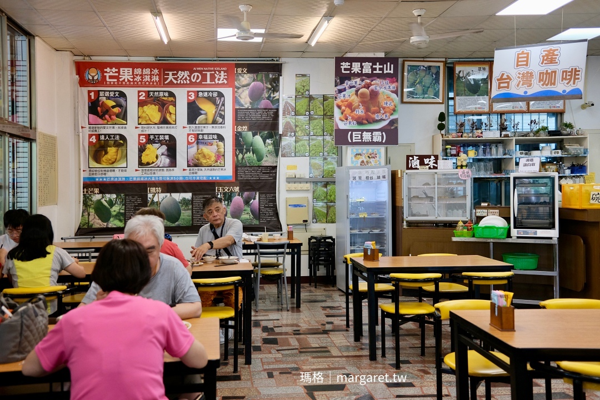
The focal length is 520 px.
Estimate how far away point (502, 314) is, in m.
2.48
